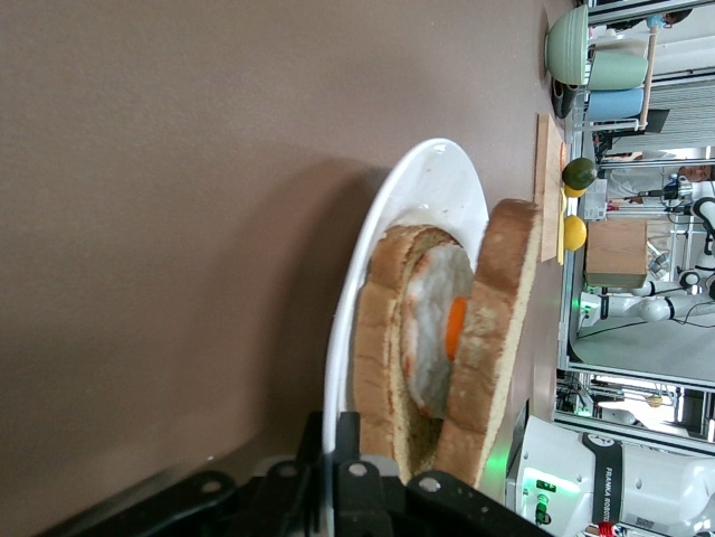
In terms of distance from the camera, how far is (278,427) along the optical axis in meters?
0.163

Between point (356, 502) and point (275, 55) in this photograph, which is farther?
point (275, 55)

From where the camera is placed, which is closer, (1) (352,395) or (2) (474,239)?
(1) (352,395)

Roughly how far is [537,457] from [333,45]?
675 mm

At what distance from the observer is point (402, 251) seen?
0.195 meters

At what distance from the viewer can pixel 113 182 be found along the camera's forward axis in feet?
0.336

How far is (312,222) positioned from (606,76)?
1.028 m

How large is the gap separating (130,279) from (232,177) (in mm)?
46

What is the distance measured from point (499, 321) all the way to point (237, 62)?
13.4 cm

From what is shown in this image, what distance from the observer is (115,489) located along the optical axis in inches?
4.24

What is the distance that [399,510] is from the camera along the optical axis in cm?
10.8

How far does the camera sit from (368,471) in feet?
0.382

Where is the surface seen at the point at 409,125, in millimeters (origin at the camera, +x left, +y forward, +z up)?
(-28, 251, 86)

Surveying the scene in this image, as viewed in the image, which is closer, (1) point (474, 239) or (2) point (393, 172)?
(2) point (393, 172)

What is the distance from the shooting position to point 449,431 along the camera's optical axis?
18.9 centimetres

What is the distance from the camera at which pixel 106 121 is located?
3.95 inches

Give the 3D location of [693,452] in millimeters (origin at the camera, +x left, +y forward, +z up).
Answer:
(-869, 1123, -468)
